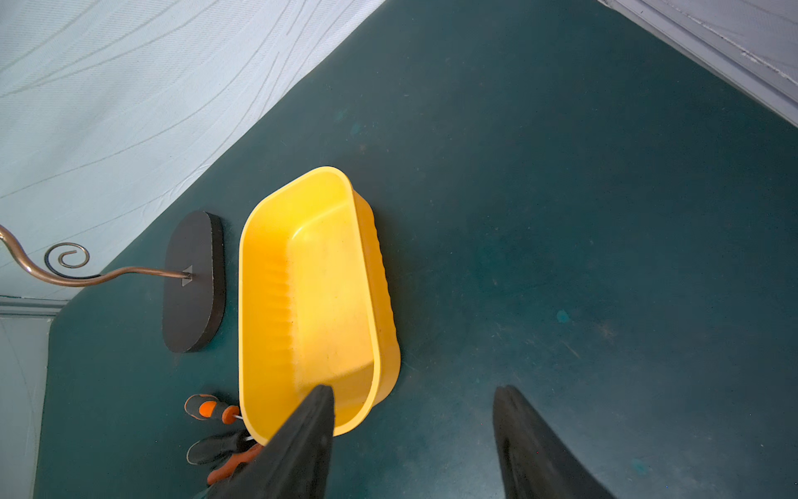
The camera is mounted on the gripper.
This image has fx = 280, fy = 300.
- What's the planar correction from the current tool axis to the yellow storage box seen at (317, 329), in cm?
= left: 10.4, then down: 14.9
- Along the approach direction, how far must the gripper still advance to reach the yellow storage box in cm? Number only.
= 19.8
